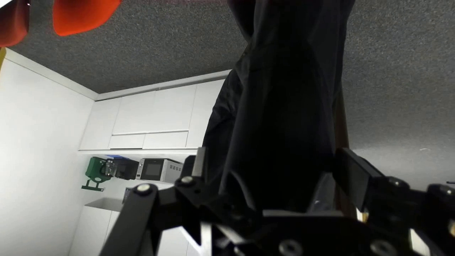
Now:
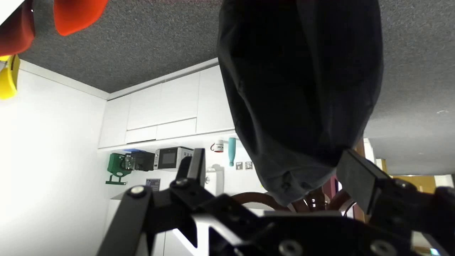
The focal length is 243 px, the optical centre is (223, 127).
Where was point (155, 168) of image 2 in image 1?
[138, 177]
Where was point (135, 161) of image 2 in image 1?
[116, 167]
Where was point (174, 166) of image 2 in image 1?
[158, 179]
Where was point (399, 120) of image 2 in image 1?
[384, 153]
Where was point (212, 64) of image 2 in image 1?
[210, 78]
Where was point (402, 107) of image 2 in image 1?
[389, 140]
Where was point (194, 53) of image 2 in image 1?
[193, 65]
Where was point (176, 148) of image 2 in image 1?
[162, 160]
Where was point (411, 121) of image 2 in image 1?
[394, 155]
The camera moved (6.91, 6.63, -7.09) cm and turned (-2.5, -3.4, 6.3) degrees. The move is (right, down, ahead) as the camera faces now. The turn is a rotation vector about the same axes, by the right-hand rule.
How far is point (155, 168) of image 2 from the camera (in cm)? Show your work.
Same point in image 1: (138, 177)
Lens distortion: small
With the camera's turn undone = (138, 177) rotated by (2.5, 3.4, -6.3) degrees = (160, 173)
Shift in x = 160 − 155 = 5 px, too small to triangulate
Estimated depth ≈ 294.0 cm
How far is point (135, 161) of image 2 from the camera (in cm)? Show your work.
Same point in image 1: (116, 167)
Lens distortion: small
With the camera's turn undone = (116, 167) rotated by (2.5, 3.4, -6.3) degrees = (138, 166)
Shift in y = 166 − 161 = 5 px, too small to triangulate
Estimated depth ≈ 322.5 cm
